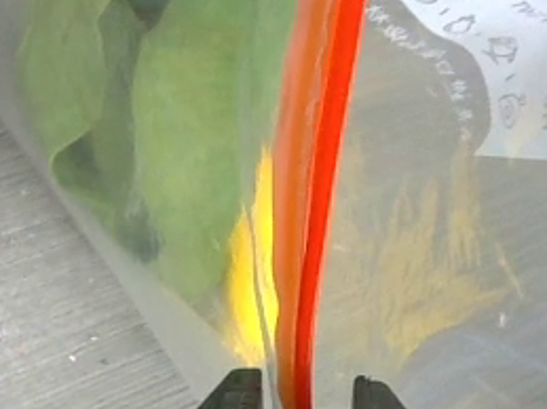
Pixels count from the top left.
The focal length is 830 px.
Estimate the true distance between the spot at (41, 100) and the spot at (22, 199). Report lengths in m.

0.042

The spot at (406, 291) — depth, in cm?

44.8

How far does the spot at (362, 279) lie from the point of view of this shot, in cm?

43.4

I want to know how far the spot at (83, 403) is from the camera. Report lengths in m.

0.382

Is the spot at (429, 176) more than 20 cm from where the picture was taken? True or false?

True

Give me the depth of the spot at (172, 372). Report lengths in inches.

15.7

